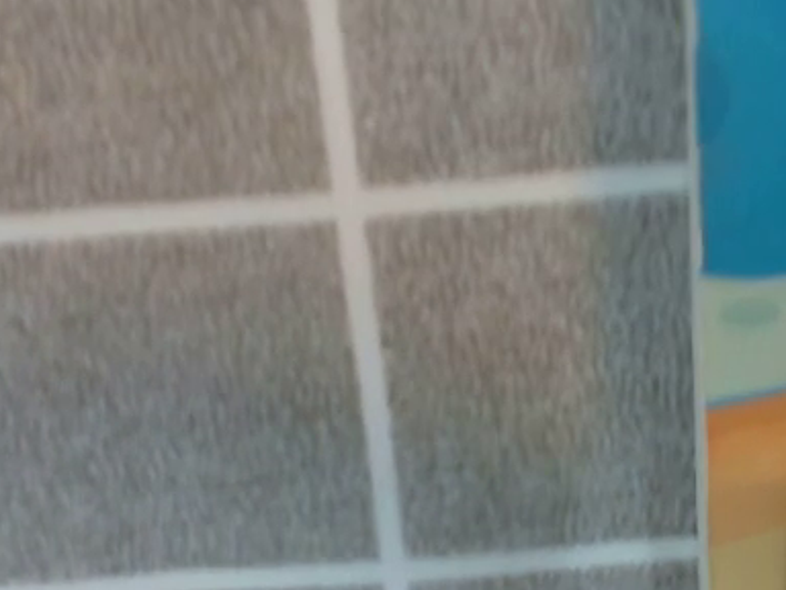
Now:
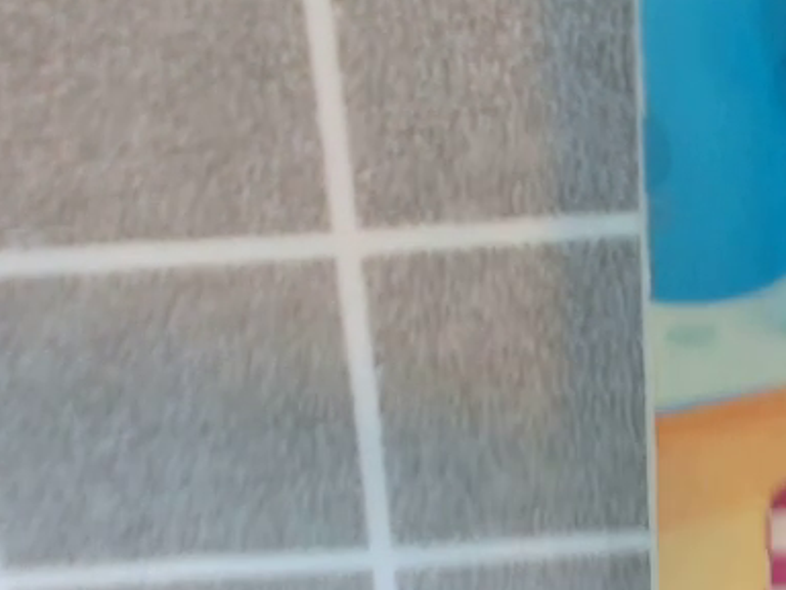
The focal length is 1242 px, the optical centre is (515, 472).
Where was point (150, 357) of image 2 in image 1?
[126, 341]
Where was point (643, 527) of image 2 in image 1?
[690, 531]
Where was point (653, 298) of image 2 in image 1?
[705, 269]
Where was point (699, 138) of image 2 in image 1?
[759, 75]
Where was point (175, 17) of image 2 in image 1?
out of view
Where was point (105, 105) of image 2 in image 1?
[68, 49]
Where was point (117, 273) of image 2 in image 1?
[87, 245]
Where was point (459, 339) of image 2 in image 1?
[479, 317]
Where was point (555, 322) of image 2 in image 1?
[590, 297]
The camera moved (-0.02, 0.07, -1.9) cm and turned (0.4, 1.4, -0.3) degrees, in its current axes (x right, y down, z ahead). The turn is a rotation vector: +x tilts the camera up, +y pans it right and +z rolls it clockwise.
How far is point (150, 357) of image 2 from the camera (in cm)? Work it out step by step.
In image 1: (126, 341)
Lens distortion: small
Corrected for the turn = (126, 341) rotated by (-0.4, -1.4, 0.3) degrees = (93, 347)
Shift in x = 93 - 150 = -57 px
Pixels from centre = 93 - 515 = -422 px
Depth = (focal length * move right - pixels from centre * move ahead) / shift = (1242 * (-0.02) - (-422) * (-1.9)) / (-57) = (-24.84 - 801.8) / (-57) = -826.64 / (-57) = 14.5 cm
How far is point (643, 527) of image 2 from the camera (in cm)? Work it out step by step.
In image 1: (690, 531)
Lens distortion: small
Corrected for the turn = (690, 531) rotated by (-0.4, -1.4, 0.3) degrees = (659, 540)
Shift in x = 659 - 643 = 16 px
Pixels from centre = 659 - 515 = 144 px
Depth = (focal length * move right - pixels from centre * move ahead) / shift = (1242 * (-0.02) - 144 * (-1.9)) / 16 = (-24.84 - (-273.6)) / 16 = 248.76 / 16 = 15.5 cm
